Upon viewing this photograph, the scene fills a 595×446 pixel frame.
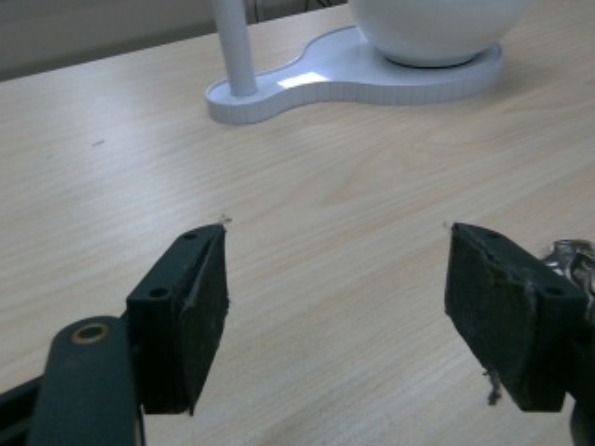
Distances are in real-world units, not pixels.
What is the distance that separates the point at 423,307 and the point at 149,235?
0.14 metres

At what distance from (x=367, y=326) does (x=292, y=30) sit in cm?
40.9

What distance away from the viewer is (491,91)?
31.0 cm

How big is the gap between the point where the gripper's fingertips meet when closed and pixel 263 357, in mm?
59

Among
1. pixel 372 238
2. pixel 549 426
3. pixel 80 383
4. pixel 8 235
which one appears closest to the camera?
pixel 80 383

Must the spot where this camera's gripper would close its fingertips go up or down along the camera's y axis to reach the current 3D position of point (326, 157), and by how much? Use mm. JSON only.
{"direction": "up", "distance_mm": 49}

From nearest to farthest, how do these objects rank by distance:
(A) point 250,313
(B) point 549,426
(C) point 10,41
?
(B) point 549,426
(A) point 250,313
(C) point 10,41

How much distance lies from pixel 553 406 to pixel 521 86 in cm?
31.5

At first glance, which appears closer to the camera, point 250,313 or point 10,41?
point 250,313

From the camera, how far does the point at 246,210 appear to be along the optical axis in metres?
0.21

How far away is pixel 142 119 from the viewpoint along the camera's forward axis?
31.1cm

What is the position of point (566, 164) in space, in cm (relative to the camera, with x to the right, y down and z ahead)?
(15.6, -3.4, 22.9)

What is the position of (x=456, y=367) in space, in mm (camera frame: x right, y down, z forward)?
(55, 50, 139)

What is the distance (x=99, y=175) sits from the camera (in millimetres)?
252

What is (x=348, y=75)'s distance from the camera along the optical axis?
313 mm

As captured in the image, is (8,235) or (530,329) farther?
(8,235)

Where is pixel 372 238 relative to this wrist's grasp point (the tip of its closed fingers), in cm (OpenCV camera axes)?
(2.4, 0.0, 7.9)

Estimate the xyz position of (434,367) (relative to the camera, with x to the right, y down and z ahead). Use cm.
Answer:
(4.8, 5.0, 14.0)

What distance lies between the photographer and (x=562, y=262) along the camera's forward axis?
17.2cm

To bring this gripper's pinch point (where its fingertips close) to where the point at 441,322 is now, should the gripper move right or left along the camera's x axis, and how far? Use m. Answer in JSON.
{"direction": "right", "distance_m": 0.043}

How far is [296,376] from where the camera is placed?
0.462 feet

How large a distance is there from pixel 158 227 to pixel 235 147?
85mm

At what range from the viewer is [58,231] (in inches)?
8.39

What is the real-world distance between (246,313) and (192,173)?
116mm

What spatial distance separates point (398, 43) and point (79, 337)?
11.18 inches

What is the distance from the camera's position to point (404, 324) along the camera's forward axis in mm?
154

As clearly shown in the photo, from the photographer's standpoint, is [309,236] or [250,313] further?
[309,236]
